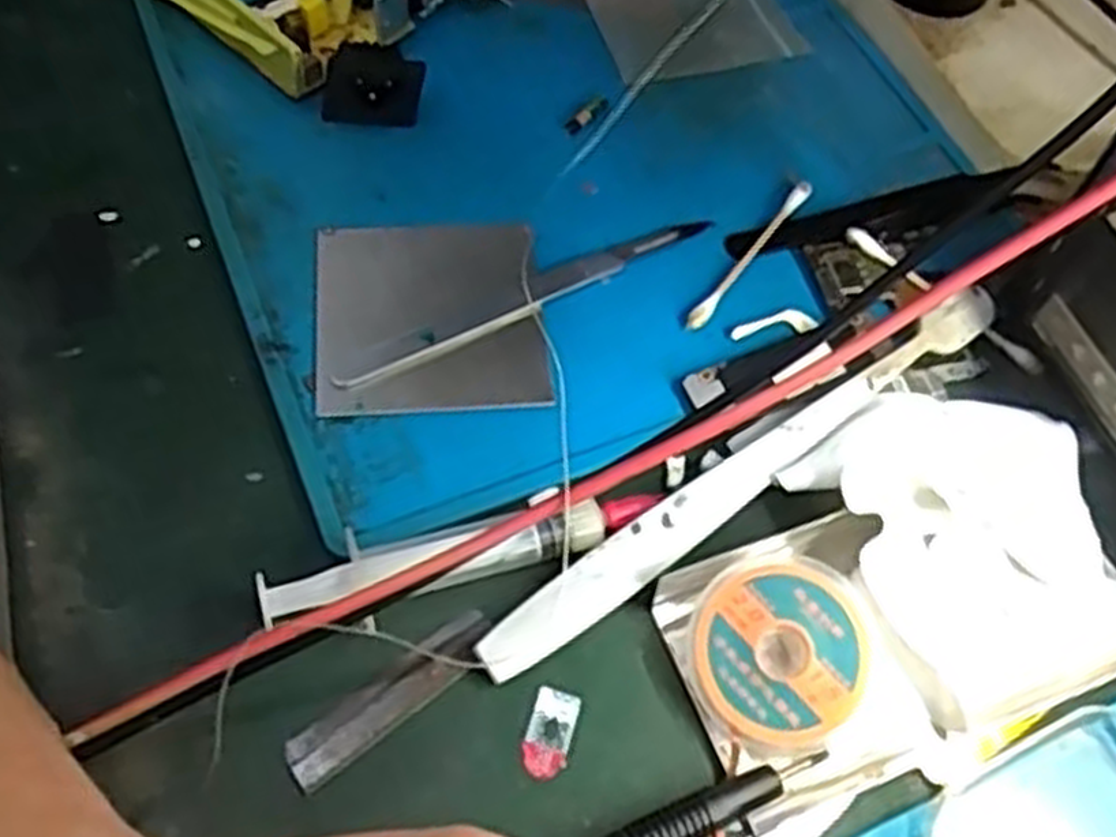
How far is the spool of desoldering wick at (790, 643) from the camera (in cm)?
26.5
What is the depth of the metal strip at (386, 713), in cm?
25.9
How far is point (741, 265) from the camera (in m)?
0.34
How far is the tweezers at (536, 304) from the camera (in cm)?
32.6
